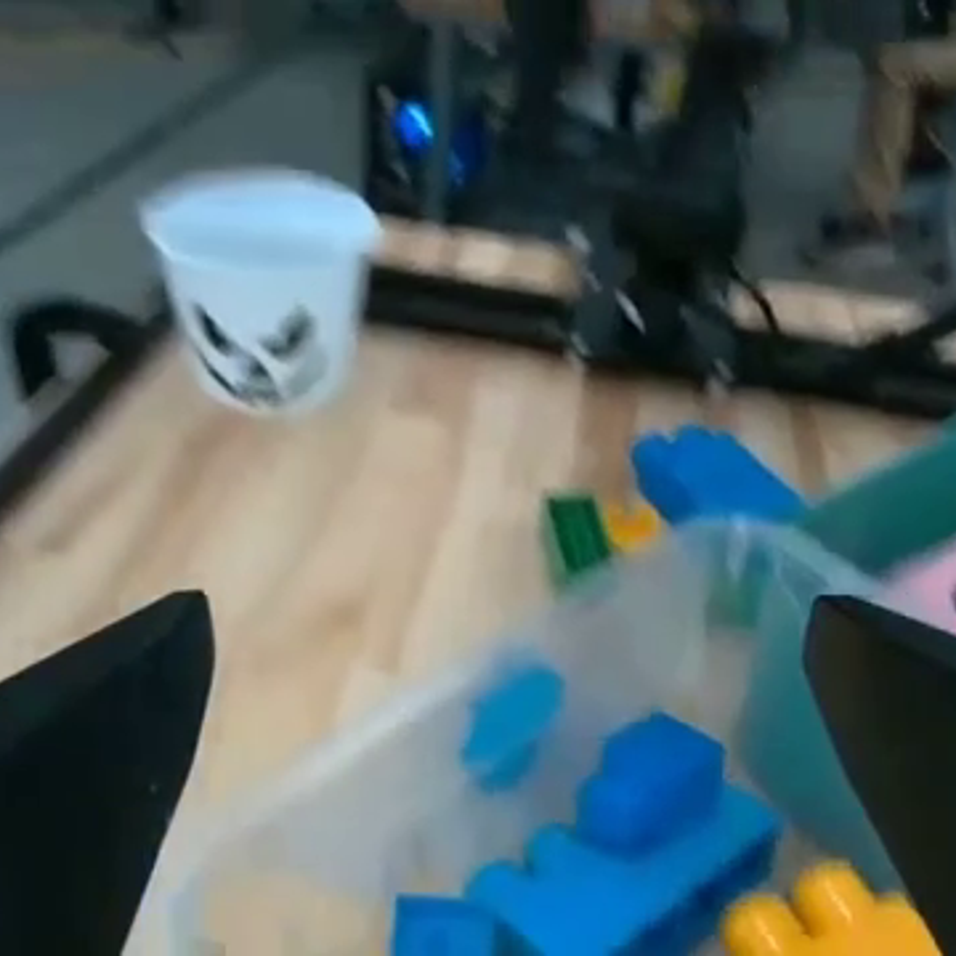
Forward distance along the approach axis, fingertips to the blue brick seen at 699,474, in metres?
0.402 m.

quick check: the blue brick seen at 699,474 left or right of the tool tip
Right.

